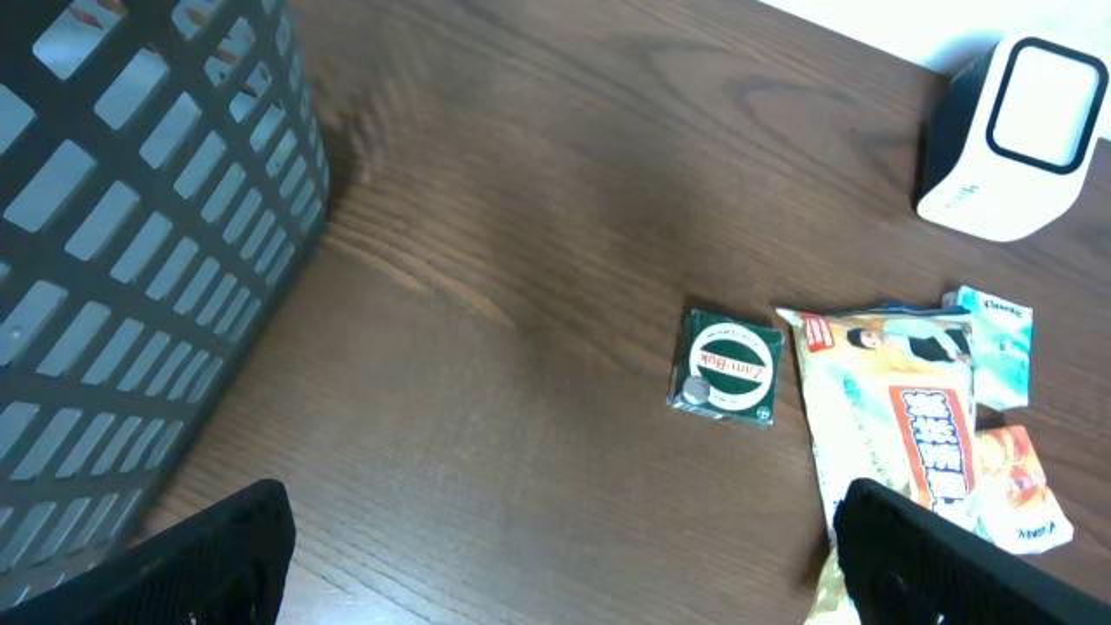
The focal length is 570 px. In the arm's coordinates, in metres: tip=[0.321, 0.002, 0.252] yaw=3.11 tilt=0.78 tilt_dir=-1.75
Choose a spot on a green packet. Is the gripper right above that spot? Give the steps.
Green packet: at (726, 349)
Going straight down, the gripper lands at: (495, 500)
Error right in the image ≈ 0.141 m
Error up in the image ≈ 0.093 m
Image right, in the arm's axes = (cos(yaw), sin(yaw)) = (cos(3.11), sin(3.11)) = (-1.000, 0.032)
Image up, in the arm's axes = (-sin(yaw), cos(yaw)) = (-0.032, -1.000)
Move = error right × image right + error up × image up = 0.141 × (-1.000, 0.032) + 0.093 × (-0.032, -1.000) = (-0.144, -0.088) m
New position = tip + move = (0.321, 0.002) + (-0.144, -0.088) = (0.177, -0.086) m
Length of the move = √((-0.144)² + (-0.088)²) = 0.169 m
Lined up (within 0.02 m)? 0.169 ≥ 0.02, so no
